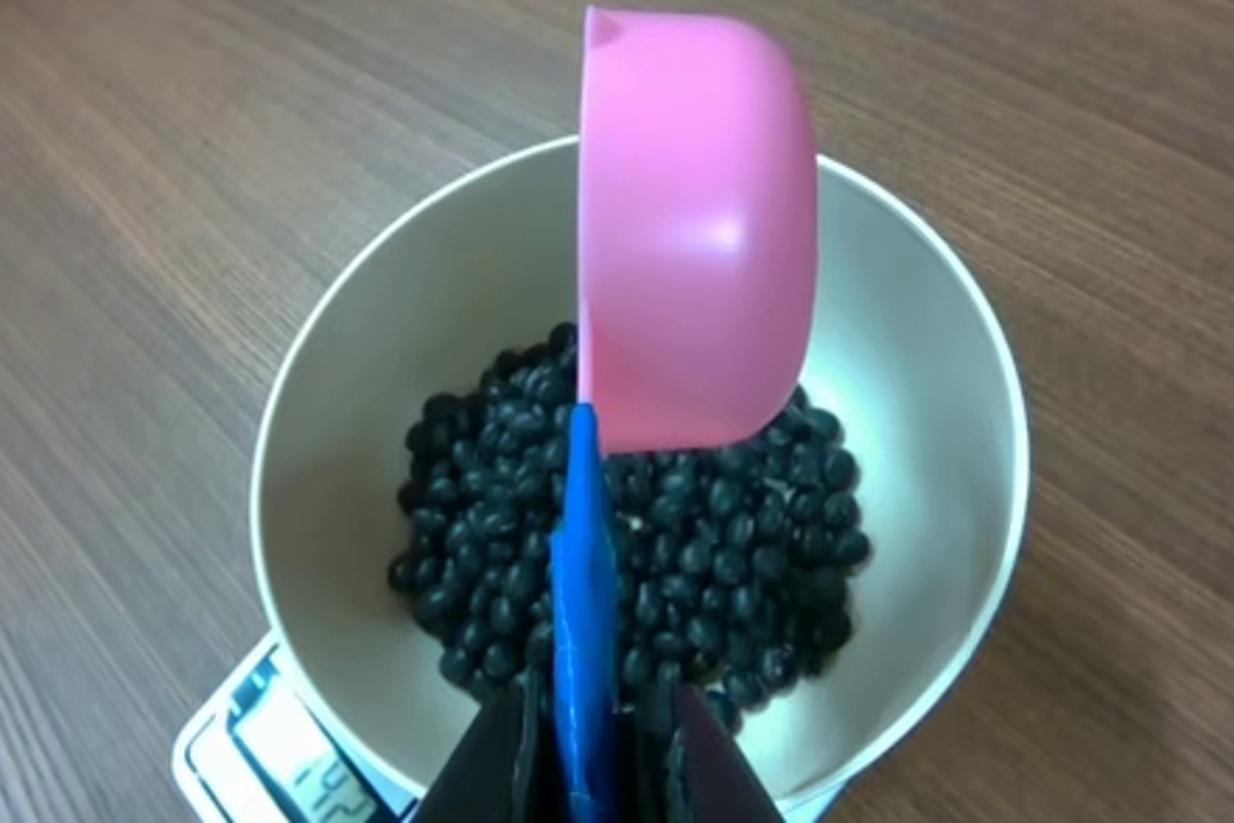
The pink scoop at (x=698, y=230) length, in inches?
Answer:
I'd guess 2.6 inches.
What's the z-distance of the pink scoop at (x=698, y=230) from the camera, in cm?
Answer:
I'd say 12.7 centimetres.
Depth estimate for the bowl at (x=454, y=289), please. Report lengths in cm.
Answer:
The depth is 25.1 centimetres.
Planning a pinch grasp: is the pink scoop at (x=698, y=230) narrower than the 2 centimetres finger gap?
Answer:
no
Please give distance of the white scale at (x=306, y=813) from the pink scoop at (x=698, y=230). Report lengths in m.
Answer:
It's about 0.212 metres.
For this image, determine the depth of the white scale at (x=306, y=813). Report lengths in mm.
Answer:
Depth: 254 millimetres.
